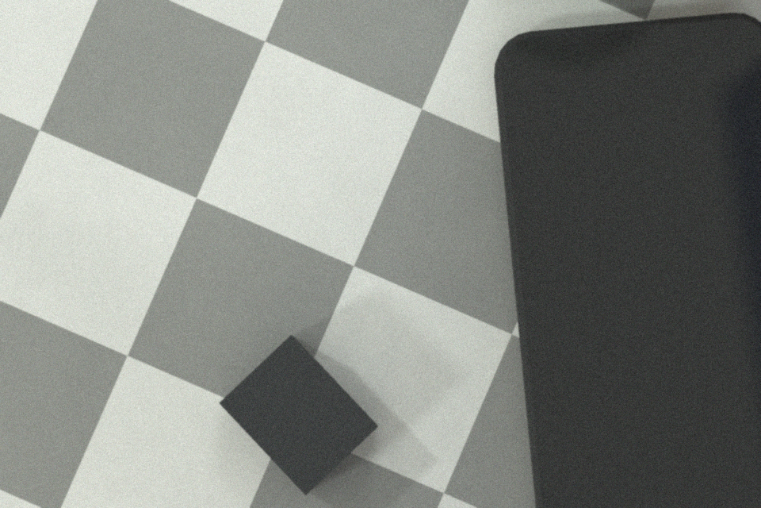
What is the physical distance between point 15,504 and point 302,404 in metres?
0.083

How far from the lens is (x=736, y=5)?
23.34 inches

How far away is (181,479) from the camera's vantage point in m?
0.585

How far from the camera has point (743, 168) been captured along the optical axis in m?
0.582

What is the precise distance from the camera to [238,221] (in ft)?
1.933

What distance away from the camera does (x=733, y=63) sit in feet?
1.915

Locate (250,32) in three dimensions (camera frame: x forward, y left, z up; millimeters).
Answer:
(592, 35, 59)

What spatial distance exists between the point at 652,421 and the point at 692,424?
0.034 ft

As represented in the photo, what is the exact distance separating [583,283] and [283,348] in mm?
81

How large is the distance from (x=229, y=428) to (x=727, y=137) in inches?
6.01

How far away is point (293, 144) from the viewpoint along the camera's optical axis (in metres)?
0.591

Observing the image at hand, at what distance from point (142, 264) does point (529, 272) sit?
0.338 feet

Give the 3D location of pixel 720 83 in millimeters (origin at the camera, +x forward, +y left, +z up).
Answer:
(583, -90, 45)

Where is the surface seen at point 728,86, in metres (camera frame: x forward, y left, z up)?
(0.583, -0.092, 0.044)

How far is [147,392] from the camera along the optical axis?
587mm

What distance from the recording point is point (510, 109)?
1.912ft

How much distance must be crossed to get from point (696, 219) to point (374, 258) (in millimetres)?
86

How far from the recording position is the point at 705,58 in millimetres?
584
